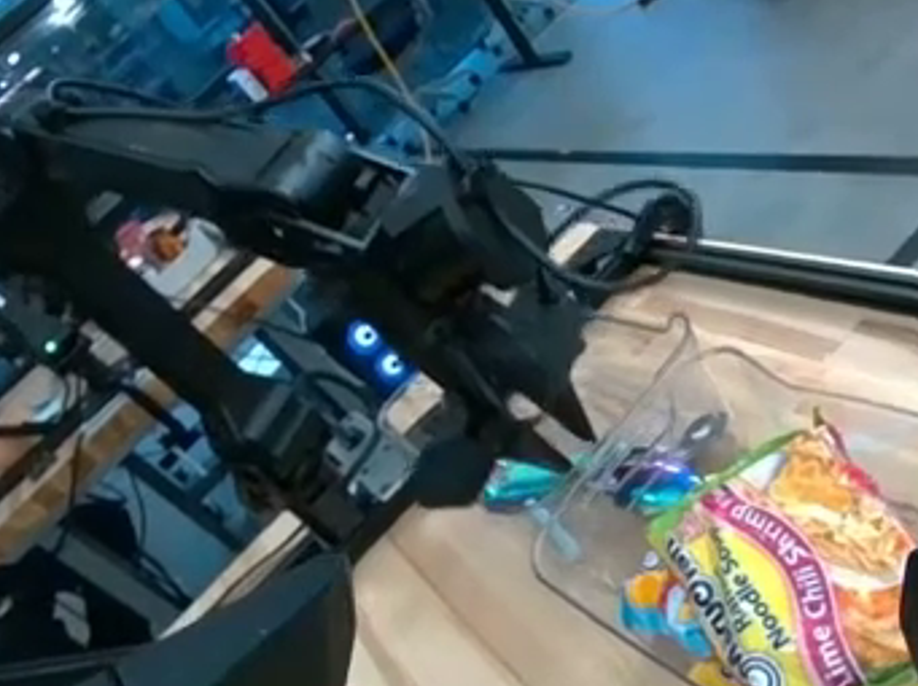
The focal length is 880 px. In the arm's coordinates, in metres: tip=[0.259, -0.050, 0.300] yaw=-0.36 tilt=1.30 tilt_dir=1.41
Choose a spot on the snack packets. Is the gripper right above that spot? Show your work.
Snack packets: at (800, 620)
Spot straight below the gripper: below the image
Offset right in the image ≈ -0.052 m
Offset up in the image ≈ 0.170 m
Image right, in the arm's axes = (cos(yaw), sin(yaw)) = (cos(-0.36), sin(-0.36)) = (0.936, -0.352)
Image up, in the arm's axes = (-sin(yaw), cos(yaw)) = (0.352, 0.936)
Move = offset right × image right + offset up × image up = -0.052 × (0.936, -0.352) + 0.170 × (0.352, 0.936) = (0.011, 0.177) m
New position = tip + move = (0.259, -0.050) + (0.011, 0.177) = (0.270, 0.127) m
Distance to move = √(0.011² + 0.177²) = 0.177 m
Lined up (within 0.02 m)? 0.177 ≥ 0.02, so no
